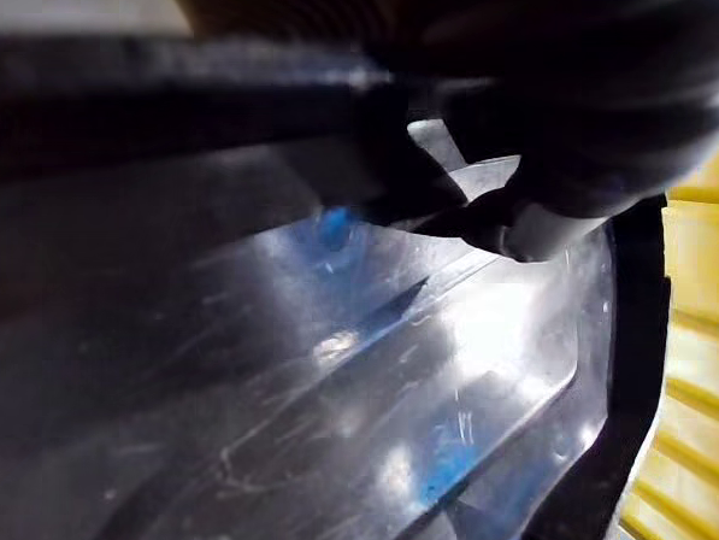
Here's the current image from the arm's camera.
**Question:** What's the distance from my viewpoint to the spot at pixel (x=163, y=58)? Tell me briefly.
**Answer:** Roughly 6.7cm.

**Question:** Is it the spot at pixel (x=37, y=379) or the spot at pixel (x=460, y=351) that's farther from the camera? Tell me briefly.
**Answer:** It would be the spot at pixel (x=460, y=351).

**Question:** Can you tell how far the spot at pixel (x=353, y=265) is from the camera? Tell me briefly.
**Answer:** About 11.1cm from the camera.

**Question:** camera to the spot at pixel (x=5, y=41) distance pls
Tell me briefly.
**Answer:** Close to 9.1cm.

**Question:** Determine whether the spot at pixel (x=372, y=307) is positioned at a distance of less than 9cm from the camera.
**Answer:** no

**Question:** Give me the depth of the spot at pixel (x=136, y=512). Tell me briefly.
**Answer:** That's 9.5cm.

